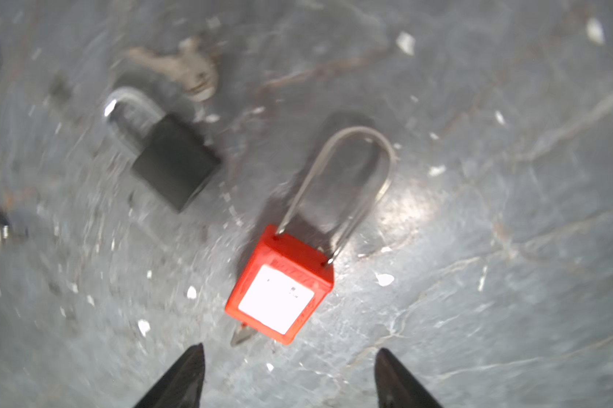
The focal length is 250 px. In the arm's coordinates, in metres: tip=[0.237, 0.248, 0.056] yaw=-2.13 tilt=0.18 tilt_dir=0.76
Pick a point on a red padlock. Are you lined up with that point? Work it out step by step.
Red padlock: at (280, 291)
Spot straight below the gripper: (295, 308)
Offset right in the image ≈ -0.008 m
Offset up in the image ≈ 0.008 m
Image right, in the arm's axes = (cos(yaw), sin(yaw)) = (cos(-2.13), sin(-2.13)) = (-0.531, -0.848)
Image up, in the arm's axes = (-sin(yaw), cos(yaw)) = (0.848, -0.531)
Move = offset right · image right + offset up · image up = -0.008 · (-0.531, -0.848) + 0.008 · (0.848, -0.531) = (0.011, 0.003) m
Goal = tip + move = (0.237, 0.248) + (0.011, 0.003) = (0.248, 0.251) m
Length of the move = √(0.011² + 0.003²) = 0.011 m
Lined up (within 0.02 m)? 0.011 < 0.02, so yes
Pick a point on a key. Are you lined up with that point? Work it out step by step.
Key: at (240, 337)
Spot straight below the gripper: (295, 308)
Offset right in the image ≈ -0.038 m
Offset up in the image ≈ -0.046 m
Image right, in the arm's axes = (cos(yaw), sin(yaw)) = (cos(-2.13), sin(-2.13)) = (-0.531, -0.848)
Image up, in the arm's axes = (-sin(yaw), cos(yaw)) = (0.848, -0.531)
Move = offset right · image right + offset up · image up = -0.038 · (-0.531, -0.848) + (-0.046) · (0.848, -0.531) = (-0.019, 0.057) m
Goal = tip + move = (0.237, 0.248) + (-0.019, 0.057) = (0.218, 0.305) m
Length of the move = √((-0.019)² + 0.057²) = 0.060 m
Lined up (within 0.02 m)? 0.060 ≥ 0.02, so no
